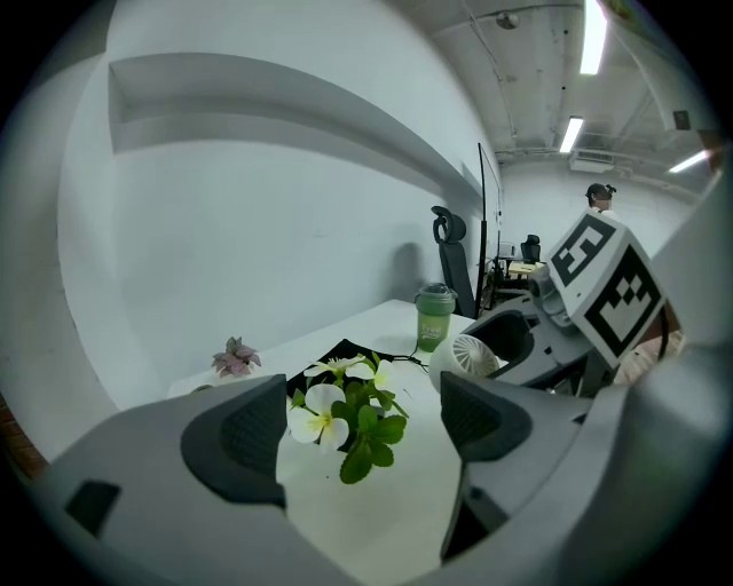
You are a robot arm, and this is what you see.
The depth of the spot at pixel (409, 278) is 967 millimeters.
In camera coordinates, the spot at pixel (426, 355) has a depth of 372 millimeters.
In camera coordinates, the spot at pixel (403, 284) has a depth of 936 millimeters.
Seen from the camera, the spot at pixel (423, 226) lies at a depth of 991 millimeters.
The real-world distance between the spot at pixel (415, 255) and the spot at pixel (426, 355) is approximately 715 millimeters.
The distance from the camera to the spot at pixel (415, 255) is 974 millimeters.
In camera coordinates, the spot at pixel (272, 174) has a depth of 397 millimeters.
